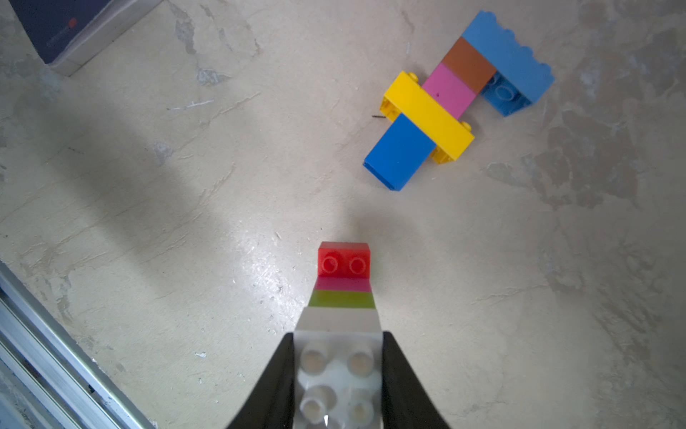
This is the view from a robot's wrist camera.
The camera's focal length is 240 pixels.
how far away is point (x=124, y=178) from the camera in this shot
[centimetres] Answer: Maybe 20.6 cm.
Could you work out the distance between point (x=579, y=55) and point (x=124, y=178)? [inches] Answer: Around 14.8 in, point to point.
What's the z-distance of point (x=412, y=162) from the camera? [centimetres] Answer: I'd estimate 16.3 cm.
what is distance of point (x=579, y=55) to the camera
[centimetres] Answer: The depth is 18.3 cm.
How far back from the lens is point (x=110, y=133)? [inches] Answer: About 8.0 in from the camera.
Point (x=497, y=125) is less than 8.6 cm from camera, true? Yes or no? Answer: No
